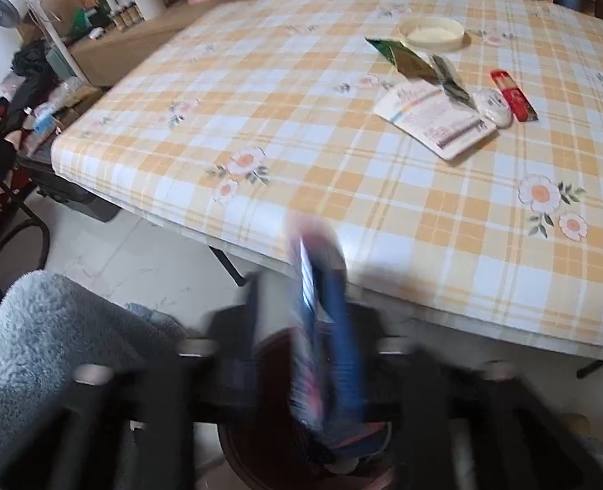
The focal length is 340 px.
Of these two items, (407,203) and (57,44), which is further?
(57,44)

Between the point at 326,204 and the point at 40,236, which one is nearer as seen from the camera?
the point at 326,204

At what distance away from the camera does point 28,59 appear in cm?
117.5

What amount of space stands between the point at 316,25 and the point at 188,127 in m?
0.279

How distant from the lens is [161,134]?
394 mm

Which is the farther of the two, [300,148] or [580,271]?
[300,148]

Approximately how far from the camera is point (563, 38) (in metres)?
0.319

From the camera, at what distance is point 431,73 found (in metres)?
0.315

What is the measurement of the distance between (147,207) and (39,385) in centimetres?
22.6

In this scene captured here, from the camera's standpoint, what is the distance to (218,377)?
0.260 feet

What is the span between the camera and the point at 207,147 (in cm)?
35.0

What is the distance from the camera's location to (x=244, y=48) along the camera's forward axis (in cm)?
48.3

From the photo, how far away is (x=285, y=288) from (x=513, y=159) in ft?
2.040

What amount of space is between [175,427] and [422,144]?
272mm

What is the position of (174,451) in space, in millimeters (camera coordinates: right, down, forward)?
(-23, 39, 52)

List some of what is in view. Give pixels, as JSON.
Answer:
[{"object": "blue wrapper", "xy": [321, 332]}]

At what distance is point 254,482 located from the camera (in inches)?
13.93

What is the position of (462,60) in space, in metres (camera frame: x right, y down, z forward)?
(0.195, -0.212, 0.333)
